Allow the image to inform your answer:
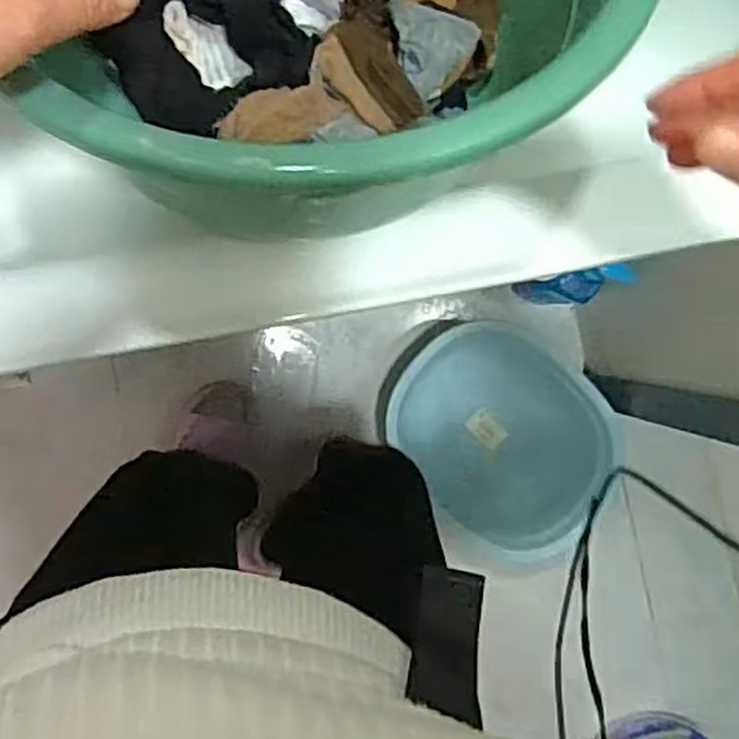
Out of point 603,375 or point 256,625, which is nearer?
point 256,625

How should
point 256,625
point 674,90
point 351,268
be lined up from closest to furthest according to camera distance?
point 674,90 < point 256,625 < point 351,268

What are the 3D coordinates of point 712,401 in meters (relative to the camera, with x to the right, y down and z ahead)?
(0.479, 0.034, 1.205)

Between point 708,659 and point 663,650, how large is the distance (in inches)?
3.36

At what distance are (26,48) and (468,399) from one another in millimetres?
1144

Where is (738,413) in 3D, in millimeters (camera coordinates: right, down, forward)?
(501, 49, 1178)

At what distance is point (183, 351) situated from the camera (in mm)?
1277

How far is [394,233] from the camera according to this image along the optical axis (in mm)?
491

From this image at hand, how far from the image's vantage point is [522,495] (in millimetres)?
1391

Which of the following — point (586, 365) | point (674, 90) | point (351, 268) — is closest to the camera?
point (674, 90)

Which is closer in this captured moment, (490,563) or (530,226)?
(530,226)

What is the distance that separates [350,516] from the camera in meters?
1.255

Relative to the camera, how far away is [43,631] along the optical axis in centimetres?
41.5

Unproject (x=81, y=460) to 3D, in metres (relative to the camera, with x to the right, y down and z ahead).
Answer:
(-0.469, 0.143, 1.242)

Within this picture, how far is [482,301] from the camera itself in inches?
54.35

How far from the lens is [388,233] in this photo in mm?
490

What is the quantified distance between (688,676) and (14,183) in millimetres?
1353

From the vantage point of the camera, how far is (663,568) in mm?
1426

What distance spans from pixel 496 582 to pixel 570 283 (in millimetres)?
448

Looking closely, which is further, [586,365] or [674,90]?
[586,365]

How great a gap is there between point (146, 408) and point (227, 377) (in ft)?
0.470

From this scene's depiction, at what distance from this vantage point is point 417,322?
135.9cm

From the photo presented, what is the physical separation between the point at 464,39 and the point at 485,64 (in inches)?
2.06
